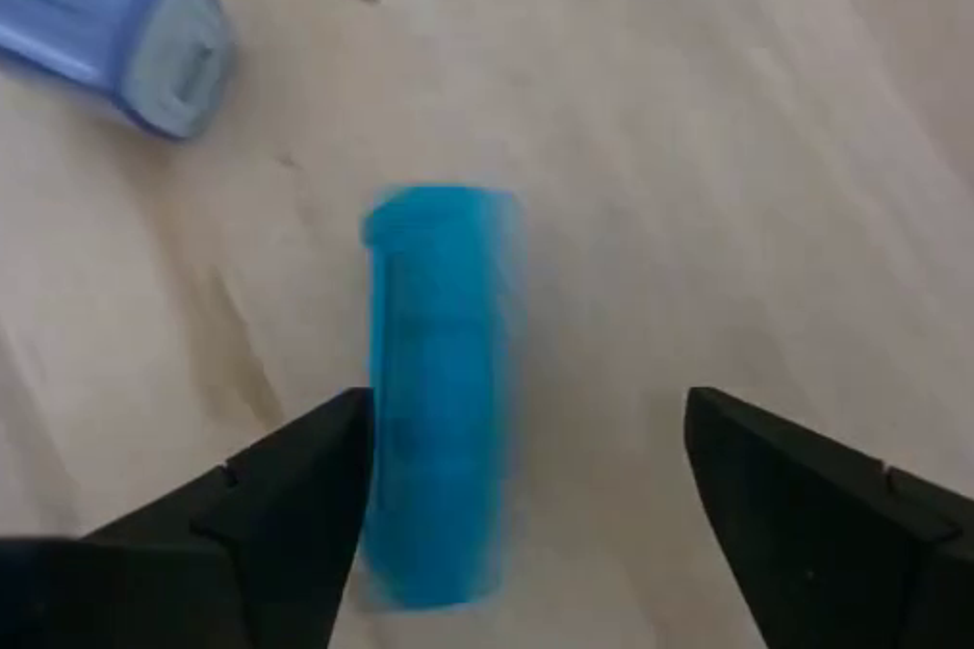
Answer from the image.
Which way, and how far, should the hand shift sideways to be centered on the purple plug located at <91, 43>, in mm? 73mm to the left
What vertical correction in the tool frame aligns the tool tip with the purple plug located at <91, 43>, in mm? 60mm up
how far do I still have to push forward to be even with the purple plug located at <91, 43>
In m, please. 0.016m
